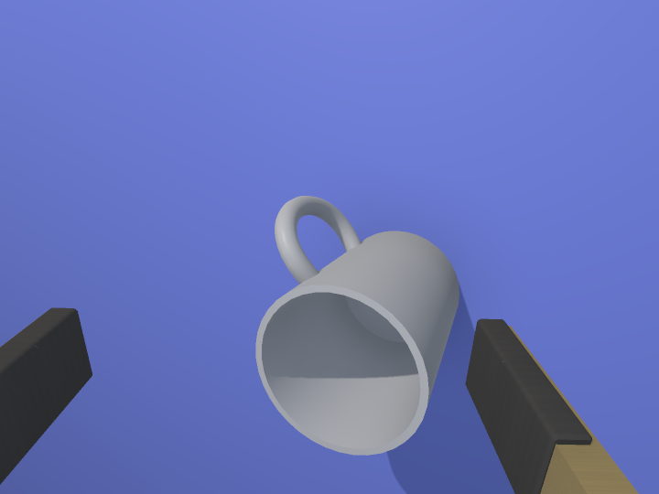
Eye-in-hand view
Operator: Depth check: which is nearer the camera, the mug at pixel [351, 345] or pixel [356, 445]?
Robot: pixel [356, 445]
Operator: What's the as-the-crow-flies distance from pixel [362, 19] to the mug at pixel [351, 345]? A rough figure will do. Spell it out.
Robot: seven inches
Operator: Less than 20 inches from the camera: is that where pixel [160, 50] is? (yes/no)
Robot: yes
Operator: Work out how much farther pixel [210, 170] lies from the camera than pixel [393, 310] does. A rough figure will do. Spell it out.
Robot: five inches
